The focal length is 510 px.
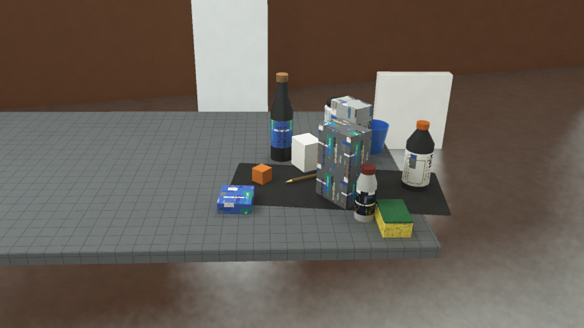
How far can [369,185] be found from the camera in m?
1.06

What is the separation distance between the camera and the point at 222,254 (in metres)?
1.00

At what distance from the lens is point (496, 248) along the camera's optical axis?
2081mm

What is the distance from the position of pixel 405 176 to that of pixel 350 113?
0.674 feet

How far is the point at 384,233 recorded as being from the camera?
103.6 centimetres

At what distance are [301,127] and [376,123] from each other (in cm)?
25.6

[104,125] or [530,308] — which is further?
[530,308]

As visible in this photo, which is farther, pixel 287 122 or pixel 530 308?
pixel 530 308

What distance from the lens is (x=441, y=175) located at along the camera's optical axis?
2674 millimetres

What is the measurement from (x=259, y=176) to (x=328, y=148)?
0.20m

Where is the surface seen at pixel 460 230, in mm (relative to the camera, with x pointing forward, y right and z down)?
(2196, 722, 286)

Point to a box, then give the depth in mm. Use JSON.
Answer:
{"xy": [341, 159], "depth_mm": 1108}

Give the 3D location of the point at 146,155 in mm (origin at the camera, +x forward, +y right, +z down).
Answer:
(1386, -392, -24)

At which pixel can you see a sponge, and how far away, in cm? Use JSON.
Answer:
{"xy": [393, 218], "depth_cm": 103.4}

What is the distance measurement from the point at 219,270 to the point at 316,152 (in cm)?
82.4

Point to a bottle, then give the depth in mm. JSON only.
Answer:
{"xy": [418, 159], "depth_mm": 1185}

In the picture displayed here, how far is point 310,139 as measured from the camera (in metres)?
1.30

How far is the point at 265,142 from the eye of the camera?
58.13 inches

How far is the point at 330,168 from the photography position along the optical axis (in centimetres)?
114.3

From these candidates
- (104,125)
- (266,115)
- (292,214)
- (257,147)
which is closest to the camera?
(292,214)
